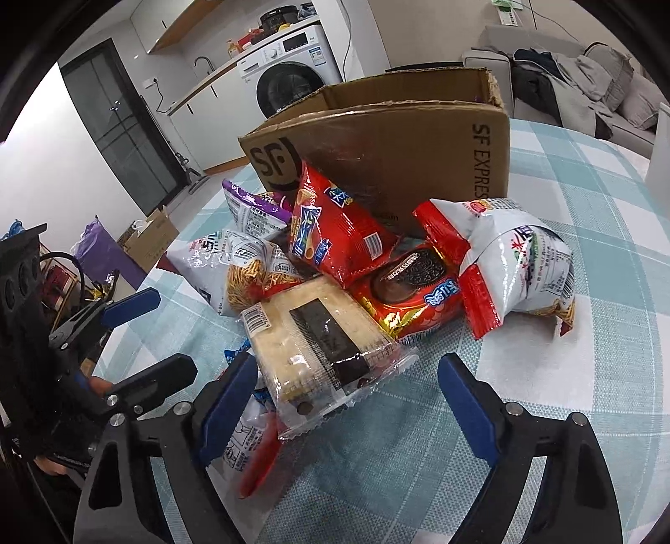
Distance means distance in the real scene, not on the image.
* **straight-line distance pixel 476,334 to pixel 181,199:** 297.9 cm
* **pixel 438,207 depth from viewpoint:** 14.0 cm
* **camera range to pixel 329,338:** 12.2 cm
